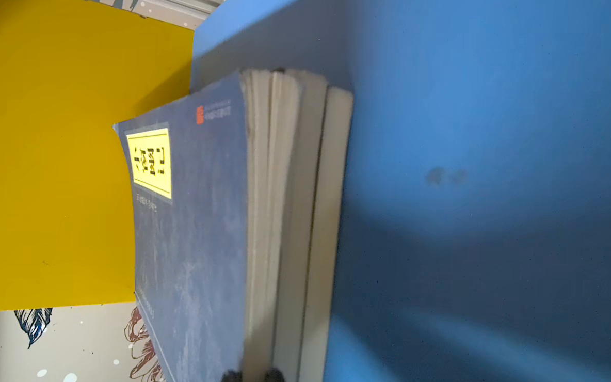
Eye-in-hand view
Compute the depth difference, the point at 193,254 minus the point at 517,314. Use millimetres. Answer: approximately 56 mm
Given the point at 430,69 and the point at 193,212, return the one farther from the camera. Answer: the point at 193,212
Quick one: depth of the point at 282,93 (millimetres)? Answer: approximately 92 mm
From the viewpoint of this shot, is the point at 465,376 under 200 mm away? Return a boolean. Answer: true
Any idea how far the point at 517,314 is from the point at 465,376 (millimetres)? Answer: approximately 18 mm
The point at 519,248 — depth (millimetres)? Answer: approximately 75 mm
